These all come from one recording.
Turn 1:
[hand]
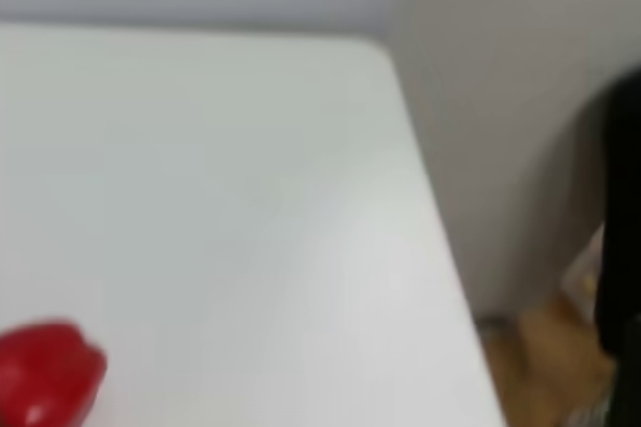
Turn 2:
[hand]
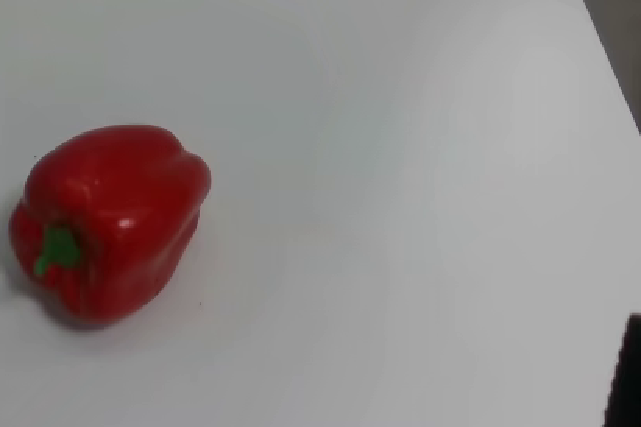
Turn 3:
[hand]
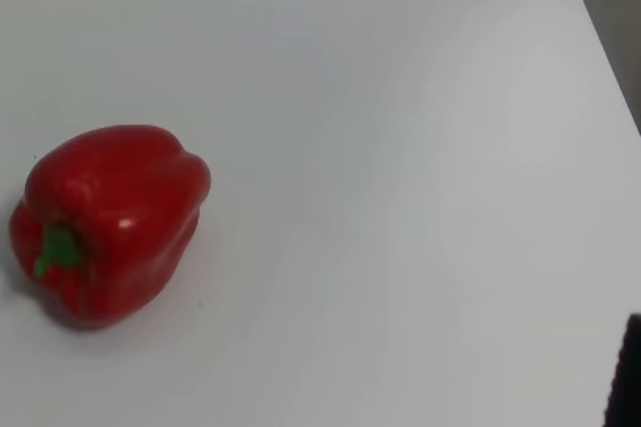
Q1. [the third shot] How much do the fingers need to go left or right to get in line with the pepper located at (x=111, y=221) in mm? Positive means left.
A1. +39

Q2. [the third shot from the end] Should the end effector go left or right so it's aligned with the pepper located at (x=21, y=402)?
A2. left

